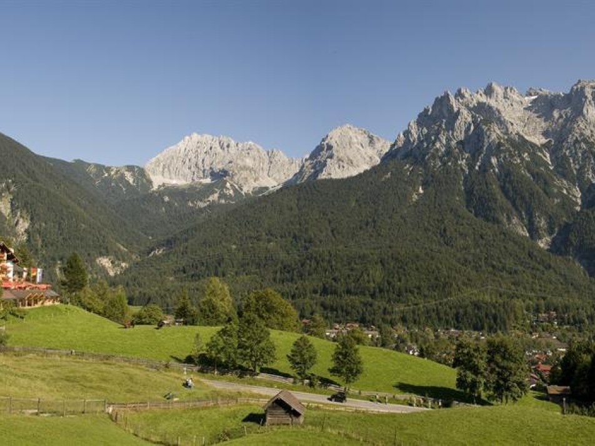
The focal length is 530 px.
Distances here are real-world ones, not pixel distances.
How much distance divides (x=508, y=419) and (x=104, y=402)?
43976mm

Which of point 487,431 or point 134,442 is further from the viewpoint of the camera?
point 487,431

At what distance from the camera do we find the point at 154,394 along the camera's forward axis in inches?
2534

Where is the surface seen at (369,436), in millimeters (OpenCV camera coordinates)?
(6896, 20568, 50906)

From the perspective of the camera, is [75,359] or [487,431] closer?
[487,431]

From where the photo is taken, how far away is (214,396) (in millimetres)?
65438

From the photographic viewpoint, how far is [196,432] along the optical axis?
54.7 metres

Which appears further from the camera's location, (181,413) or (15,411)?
(181,413)

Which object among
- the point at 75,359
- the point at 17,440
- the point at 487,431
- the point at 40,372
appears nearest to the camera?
the point at 17,440

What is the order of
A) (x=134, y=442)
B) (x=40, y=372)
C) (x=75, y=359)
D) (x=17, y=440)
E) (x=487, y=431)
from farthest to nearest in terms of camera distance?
(x=75, y=359) > (x=40, y=372) > (x=487, y=431) > (x=134, y=442) > (x=17, y=440)

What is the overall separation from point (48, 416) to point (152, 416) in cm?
1155

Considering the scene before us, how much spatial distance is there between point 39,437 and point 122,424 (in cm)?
1197

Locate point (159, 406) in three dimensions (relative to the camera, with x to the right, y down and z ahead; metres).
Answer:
(-15.48, 20.58, 59.06)

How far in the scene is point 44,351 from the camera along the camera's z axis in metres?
79.4

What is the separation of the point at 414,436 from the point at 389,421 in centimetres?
516

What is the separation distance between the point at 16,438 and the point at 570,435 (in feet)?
168

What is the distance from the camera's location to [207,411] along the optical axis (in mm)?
60750

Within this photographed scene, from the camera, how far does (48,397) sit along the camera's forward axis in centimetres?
5481

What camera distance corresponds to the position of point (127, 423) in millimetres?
52094

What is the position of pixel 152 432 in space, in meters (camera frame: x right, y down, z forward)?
(-14.36, 20.72, 52.19)

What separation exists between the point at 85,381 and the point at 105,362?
14.0m

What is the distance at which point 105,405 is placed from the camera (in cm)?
5484

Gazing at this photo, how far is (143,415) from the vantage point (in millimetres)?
56125
